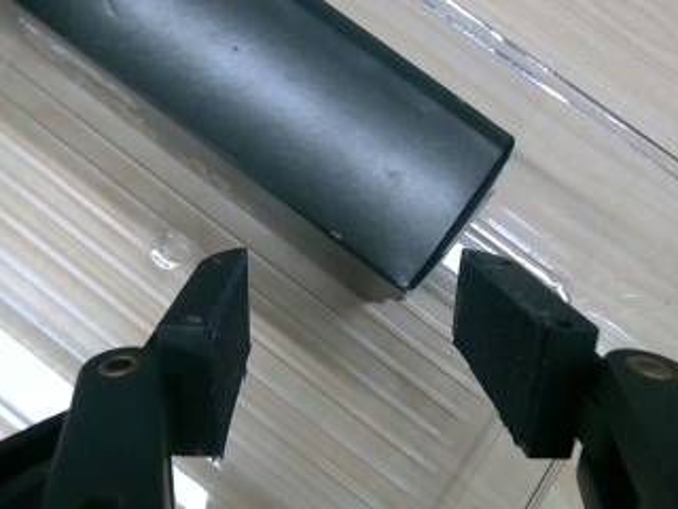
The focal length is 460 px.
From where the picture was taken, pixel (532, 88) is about 18.6 cm away.
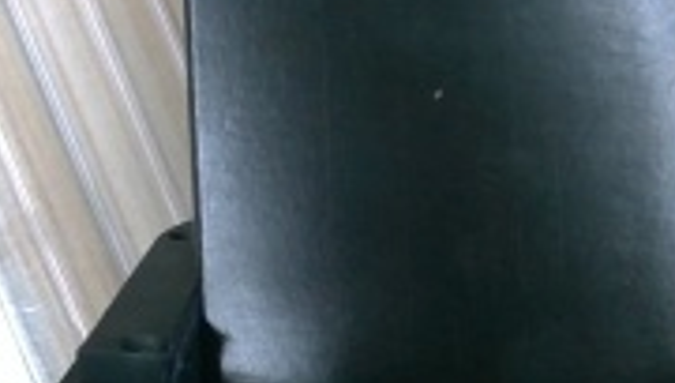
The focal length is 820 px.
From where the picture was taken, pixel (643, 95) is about 8.0 cm away.
